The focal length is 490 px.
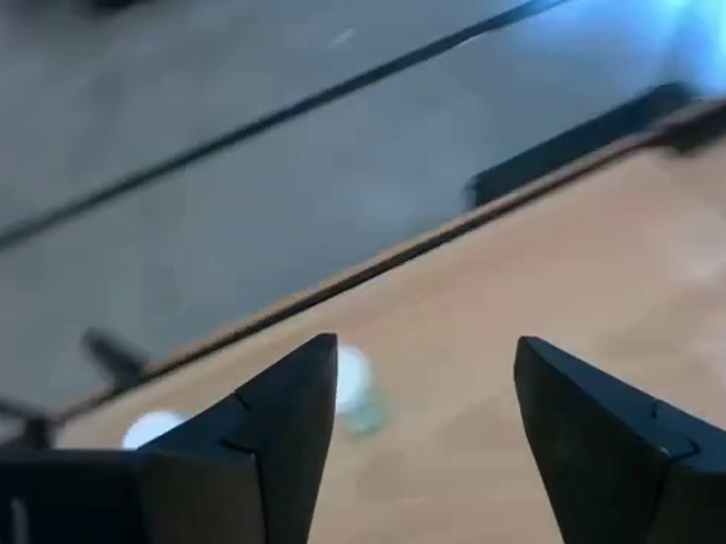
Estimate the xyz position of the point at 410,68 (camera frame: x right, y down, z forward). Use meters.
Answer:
(0.166, -0.704, 1.691)

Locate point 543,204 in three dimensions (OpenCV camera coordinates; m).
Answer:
(0.111, -0.041, 0.297)

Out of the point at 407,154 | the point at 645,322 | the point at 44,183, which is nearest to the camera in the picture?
the point at 645,322

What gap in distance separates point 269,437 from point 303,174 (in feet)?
4.92

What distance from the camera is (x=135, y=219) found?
1.54 meters

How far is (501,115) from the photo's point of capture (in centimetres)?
150.8

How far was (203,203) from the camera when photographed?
1.53 m

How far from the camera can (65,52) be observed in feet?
6.94

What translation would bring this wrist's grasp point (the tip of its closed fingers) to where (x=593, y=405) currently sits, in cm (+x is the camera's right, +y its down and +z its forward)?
(1.9, 0.0, -3.8)

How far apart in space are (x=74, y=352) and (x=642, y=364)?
4.699ft

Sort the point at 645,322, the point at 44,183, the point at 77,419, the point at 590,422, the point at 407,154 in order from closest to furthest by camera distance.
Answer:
1. the point at 590,422
2. the point at 645,322
3. the point at 77,419
4. the point at 407,154
5. the point at 44,183

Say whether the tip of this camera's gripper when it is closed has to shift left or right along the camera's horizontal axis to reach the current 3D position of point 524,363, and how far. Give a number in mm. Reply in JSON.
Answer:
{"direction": "right", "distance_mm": 18}

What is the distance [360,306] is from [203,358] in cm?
9.6

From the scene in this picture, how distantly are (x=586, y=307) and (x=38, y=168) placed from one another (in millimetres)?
1986

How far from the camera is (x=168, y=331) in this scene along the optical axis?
131.6 cm

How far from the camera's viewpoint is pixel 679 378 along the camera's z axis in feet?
0.77

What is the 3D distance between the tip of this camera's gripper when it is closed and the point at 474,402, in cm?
15.0

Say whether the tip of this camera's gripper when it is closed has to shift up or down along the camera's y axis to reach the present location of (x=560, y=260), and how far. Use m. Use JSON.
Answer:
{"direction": "up", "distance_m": 0.027}

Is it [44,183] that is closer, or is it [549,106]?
[549,106]

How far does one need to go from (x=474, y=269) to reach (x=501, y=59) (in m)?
1.58

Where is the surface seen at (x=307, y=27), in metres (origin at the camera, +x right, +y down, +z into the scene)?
(-0.213, -0.950, 1.915)

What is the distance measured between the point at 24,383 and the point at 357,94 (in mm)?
1300

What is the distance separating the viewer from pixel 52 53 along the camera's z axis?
2127 millimetres

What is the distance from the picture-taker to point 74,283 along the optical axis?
1.46 meters

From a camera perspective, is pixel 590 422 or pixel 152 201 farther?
pixel 152 201

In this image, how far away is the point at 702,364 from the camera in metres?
0.23

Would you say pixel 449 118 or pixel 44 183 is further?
pixel 44 183
